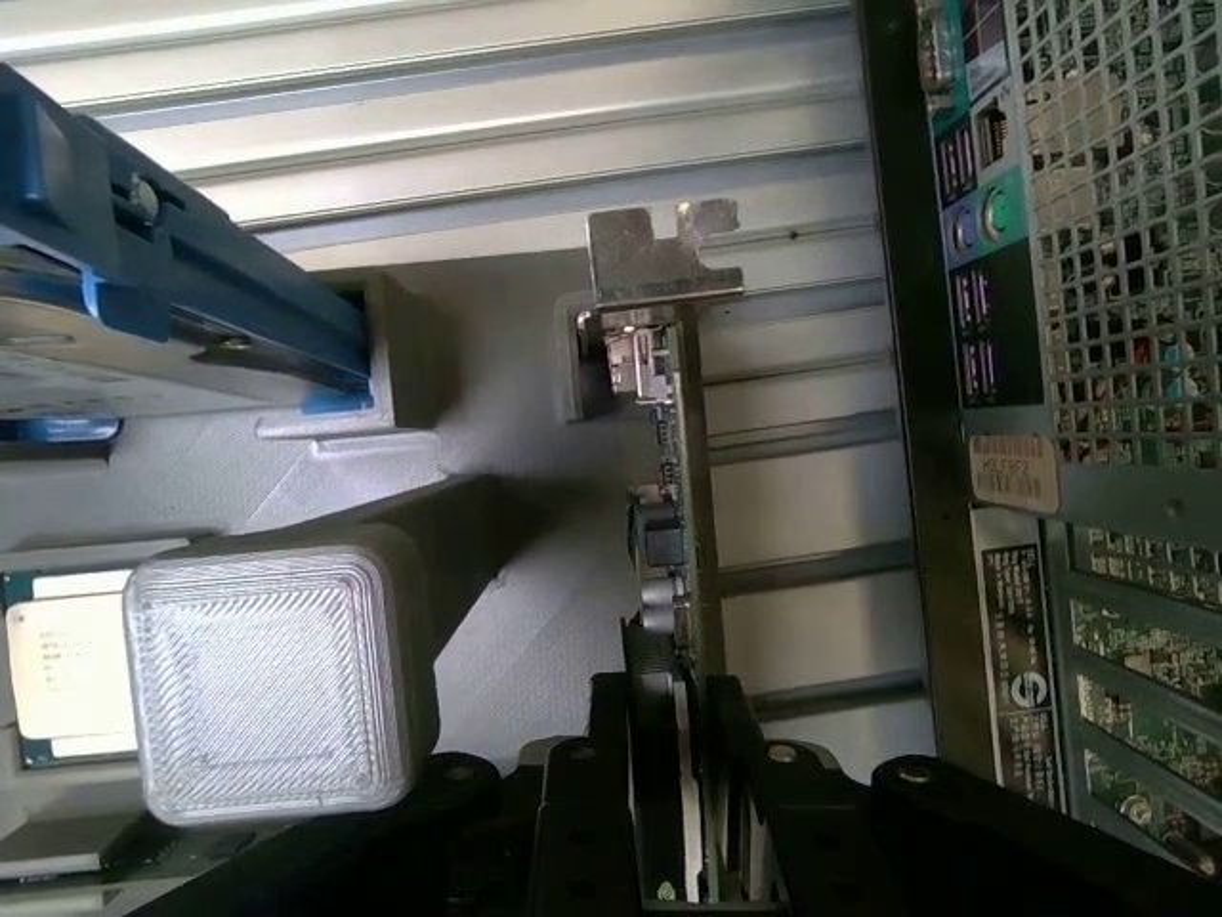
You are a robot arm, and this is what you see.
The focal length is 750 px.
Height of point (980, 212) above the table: 3.8 centimetres.
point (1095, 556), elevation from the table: 3.6 centimetres.
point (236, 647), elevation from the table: 14.3 centimetres.
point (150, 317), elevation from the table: 12.3 centimetres.
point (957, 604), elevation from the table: 1.6 centimetres.
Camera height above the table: 21.9 centimetres.
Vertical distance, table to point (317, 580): 14.3 centimetres.
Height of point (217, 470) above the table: 0.0 centimetres.
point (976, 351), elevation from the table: 2.8 centimetres.
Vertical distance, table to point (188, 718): 14.3 centimetres.
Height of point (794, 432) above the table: 0.0 centimetres.
